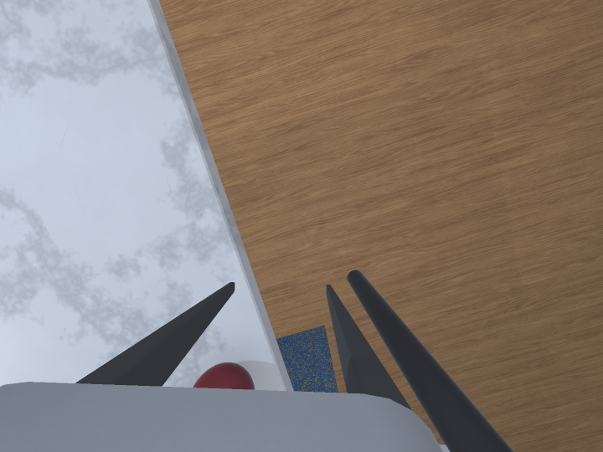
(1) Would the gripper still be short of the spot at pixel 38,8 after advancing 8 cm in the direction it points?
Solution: nope
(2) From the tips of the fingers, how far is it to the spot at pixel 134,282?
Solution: approx. 19.3 cm
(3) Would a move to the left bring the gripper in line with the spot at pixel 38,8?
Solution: yep
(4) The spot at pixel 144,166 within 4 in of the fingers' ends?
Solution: nope
